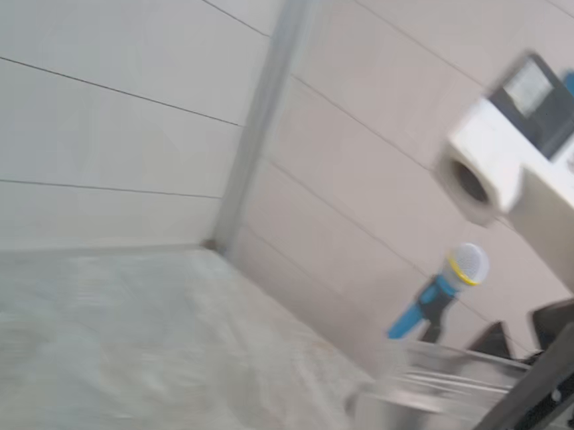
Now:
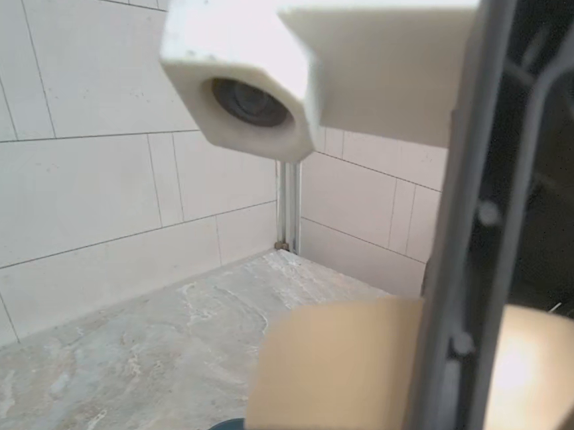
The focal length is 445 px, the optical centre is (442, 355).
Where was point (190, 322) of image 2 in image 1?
[74, 303]
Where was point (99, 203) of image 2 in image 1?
[2, 136]
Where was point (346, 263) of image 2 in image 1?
[276, 286]
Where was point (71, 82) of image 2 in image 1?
out of view
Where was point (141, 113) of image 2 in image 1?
[92, 60]
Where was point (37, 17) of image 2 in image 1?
out of view
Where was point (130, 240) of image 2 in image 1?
[28, 187]
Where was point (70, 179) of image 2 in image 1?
out of view
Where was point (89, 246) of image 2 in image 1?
out of view
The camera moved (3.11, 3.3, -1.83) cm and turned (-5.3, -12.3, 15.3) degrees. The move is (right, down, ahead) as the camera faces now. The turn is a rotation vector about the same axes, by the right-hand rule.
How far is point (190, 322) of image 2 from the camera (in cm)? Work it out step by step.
Match in image 1: (74, 303)
Lens distortion: small
Without the rotation = (74, 303) rotated by (5.3, 12.3, -15.3) degrees = (205, 346)
Shift in y = 346 − 322 = 24 px
Pixels from centre = 346 − 355 = -9 px
Depth = (focal length × move down − pixels from centre × move ahead) / shift = (445 × 3.3 − (-9) × (-1.83)) / 24 = (1468.5 − 16.47) / 24 = 1452.03 / 24 = 60.5 cm
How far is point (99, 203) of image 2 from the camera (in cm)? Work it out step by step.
Match in image 1: (2, 136)
Lens distortion: small, but non-square pixels can throw off triangulation
Depth by eye ≈ 56.5 cm
